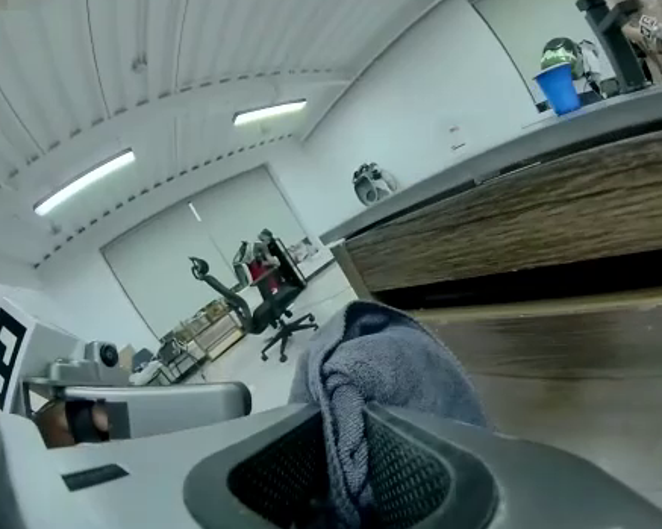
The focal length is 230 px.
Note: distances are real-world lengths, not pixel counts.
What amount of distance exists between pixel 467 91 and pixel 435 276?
363.8cm

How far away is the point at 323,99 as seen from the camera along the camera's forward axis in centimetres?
371.7

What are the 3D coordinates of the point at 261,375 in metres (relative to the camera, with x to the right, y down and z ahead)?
(-0.609, 0.939, 1.792)

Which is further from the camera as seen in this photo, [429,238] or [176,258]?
[176,258]

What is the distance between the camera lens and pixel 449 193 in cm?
11.7

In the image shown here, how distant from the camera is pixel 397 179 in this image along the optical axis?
3.744 meters

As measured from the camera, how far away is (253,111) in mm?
2610

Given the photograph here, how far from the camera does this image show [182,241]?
11.896 ft

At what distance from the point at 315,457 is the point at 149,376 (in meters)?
3.593

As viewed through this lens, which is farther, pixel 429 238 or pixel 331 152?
pixel 331 152

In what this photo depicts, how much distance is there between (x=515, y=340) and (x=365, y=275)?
0.126 meters

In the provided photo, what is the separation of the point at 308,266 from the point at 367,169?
2.316m

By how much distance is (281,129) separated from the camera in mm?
4205

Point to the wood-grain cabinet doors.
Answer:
(629, 346)

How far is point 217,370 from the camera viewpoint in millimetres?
2499

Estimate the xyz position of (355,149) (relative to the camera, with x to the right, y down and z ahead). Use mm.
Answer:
(425, -2109, 4004)

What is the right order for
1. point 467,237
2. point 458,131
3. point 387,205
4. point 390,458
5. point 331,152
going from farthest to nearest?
point 331,152
point 458,131
point 387,205
point 467,237
point 390,458

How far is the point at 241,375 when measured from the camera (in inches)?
79.25
